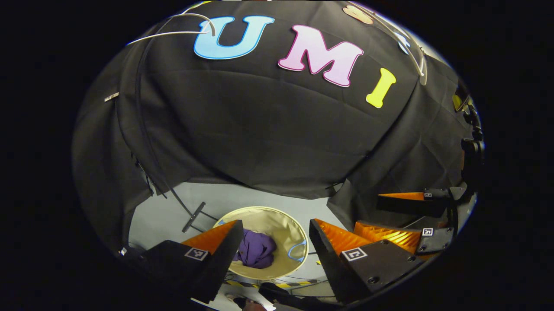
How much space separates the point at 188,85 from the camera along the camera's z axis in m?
0.403

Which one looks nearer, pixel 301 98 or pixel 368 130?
pixel 301 98

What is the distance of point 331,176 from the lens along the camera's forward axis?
30.15 inches

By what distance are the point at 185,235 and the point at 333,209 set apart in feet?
3.043

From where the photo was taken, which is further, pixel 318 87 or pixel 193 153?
pixel 193 153

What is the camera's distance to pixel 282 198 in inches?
32.80

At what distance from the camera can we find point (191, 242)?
2.89 inches

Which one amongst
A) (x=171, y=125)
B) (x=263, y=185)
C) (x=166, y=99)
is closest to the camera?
(x=166, y=99)

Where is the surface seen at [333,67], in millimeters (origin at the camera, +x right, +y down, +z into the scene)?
(220, -399, 387)

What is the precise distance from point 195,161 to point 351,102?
0.850m

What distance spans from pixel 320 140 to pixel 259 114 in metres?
0.295

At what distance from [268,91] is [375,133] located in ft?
1.907

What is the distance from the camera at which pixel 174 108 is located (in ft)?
1.514

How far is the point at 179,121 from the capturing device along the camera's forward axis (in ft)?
1.677

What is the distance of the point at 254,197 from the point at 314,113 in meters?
0.620

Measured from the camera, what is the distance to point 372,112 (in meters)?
0.503

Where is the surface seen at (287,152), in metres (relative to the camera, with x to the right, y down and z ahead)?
(0.048, -0.030, 0.640)

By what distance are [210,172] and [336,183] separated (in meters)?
0.790

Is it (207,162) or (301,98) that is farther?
(207,162)

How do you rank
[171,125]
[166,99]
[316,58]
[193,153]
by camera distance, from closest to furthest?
[316,58]
[166,99]
[171,125]
[193,153]

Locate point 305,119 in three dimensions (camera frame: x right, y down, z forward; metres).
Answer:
(0.116, -0.181, 0.531)

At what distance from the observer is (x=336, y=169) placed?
0.734 m

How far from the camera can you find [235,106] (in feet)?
1.609
